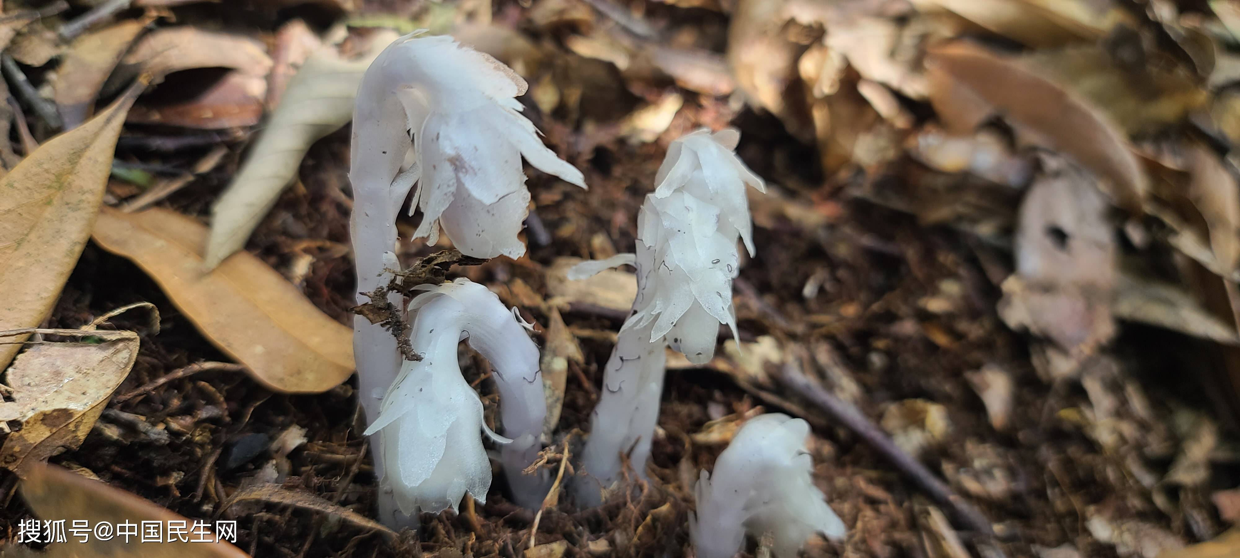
Length of the white ghost plant at x=442, y=170 in metres?
0.080 meters
Length of the translucent white flower at x=670, y=295 in metres?
0.079 meters
gripper aperture needed for the white ghost plant at x=442, y=170 in metres?
0.040 meters
For this image, determine the depth of the translucent white flower at x=670, y=295. Give it in metres.
0.171 meters
What's the z-distance of the decaying leaf fragment at x=233, y=302 from the camera in metres?
0.201 meters
How much jaw opening does the decaying leaf fragment at x=233, y=302 require in metres?
0.022 meters
